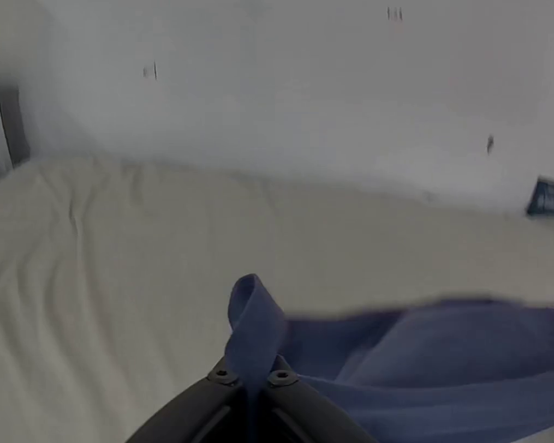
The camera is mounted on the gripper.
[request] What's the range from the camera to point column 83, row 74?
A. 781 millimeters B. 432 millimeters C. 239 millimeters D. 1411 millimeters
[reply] A.
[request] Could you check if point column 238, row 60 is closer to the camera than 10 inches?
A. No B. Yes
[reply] A.
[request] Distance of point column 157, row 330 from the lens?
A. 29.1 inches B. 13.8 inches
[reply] B.
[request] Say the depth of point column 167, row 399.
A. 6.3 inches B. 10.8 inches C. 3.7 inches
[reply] B.
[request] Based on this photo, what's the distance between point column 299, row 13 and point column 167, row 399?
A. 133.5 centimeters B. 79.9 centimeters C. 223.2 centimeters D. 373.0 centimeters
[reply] B.
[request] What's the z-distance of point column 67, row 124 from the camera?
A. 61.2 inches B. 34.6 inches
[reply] B.
